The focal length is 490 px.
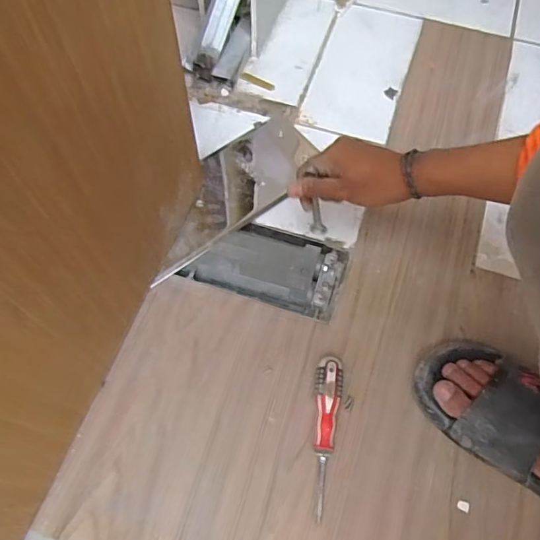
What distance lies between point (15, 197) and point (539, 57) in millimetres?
834

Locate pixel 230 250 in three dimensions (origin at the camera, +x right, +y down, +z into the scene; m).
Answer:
(-0.052, -0.026, 0.647)

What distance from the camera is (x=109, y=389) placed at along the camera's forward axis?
56.7 cm

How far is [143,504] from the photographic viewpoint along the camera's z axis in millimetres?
519

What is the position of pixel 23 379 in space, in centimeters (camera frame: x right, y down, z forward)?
(-20.3, 9.0, 40.4)

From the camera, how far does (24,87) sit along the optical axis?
30.9cm

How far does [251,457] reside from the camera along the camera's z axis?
0.541m

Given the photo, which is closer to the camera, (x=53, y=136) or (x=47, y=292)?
(x=53, y=136)

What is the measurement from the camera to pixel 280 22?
0.827 meters

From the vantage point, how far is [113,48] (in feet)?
1.257

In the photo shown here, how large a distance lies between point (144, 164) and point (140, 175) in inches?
0.52

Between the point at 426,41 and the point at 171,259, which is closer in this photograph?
the point at 171,259

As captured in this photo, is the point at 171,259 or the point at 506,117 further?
the point at 506,117

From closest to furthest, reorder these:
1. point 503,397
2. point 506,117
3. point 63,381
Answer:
point 63,381 < point 503,397 < point 506,117

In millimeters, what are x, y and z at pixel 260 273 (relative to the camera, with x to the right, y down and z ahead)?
(-12, 5, 635)

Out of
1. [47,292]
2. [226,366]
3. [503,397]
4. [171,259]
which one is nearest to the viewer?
[47,292]

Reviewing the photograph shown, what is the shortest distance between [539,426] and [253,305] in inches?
13.28

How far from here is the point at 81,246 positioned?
0.435 metres

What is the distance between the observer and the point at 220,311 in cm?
61.3

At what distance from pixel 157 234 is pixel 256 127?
0.841ft

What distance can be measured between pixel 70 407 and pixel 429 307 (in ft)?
1.401

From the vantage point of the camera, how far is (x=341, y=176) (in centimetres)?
50.5

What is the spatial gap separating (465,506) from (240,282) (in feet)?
1.177
